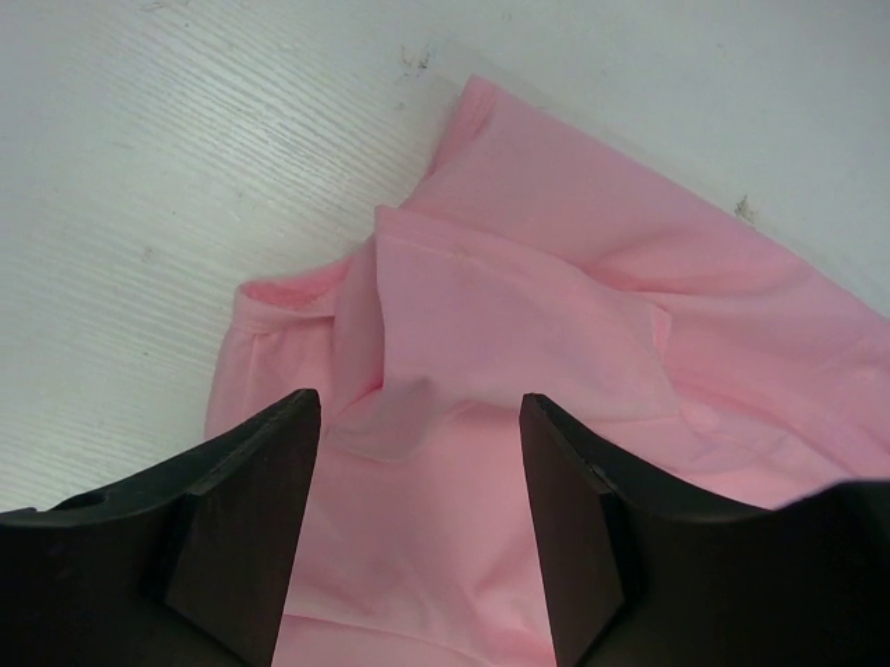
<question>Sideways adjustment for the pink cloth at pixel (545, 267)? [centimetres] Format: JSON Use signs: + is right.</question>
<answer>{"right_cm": 5.5}</answer>
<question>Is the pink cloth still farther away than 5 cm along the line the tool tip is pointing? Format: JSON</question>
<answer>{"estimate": true}</answer>
